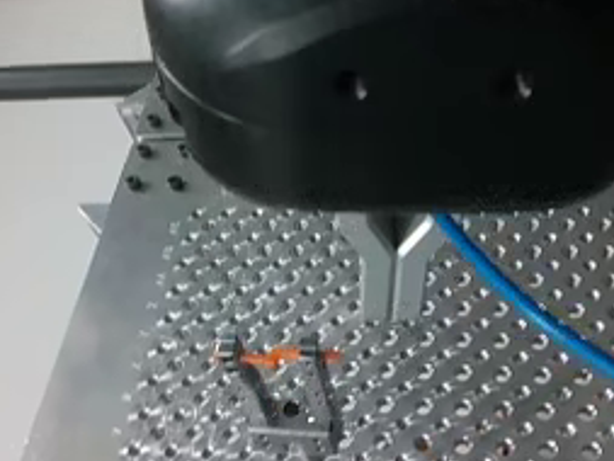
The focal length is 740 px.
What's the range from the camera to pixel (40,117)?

1665 millimetres.

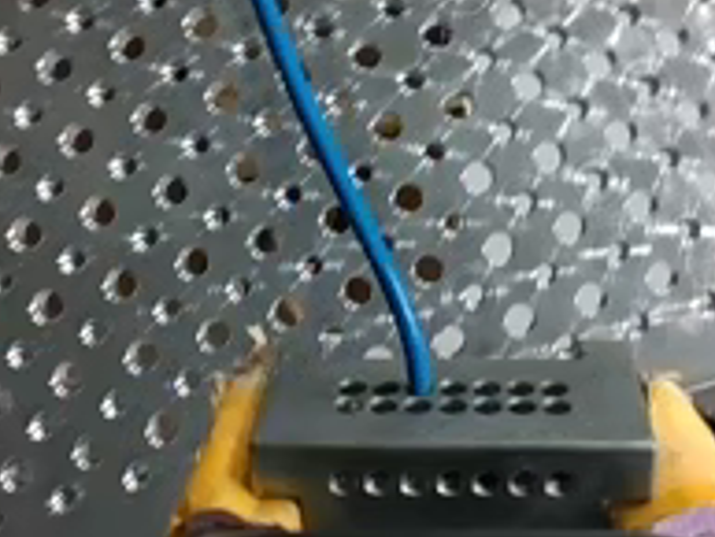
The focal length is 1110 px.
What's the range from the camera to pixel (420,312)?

299 millimetres.

